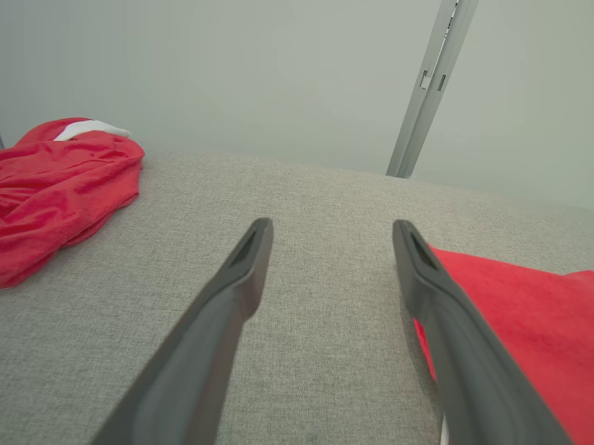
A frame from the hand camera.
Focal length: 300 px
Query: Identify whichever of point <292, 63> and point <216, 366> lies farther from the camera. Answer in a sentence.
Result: Depth comparison of point <292, 63> and point <216, 366>: the farther is point <292, 63>.
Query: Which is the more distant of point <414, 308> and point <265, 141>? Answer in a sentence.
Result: Depth comparison of point <414, 308> and point <265, 141>: the farther is point <265, 141>.
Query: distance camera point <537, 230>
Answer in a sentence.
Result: Point <537, 230> sits 37.7 cm from the camera.
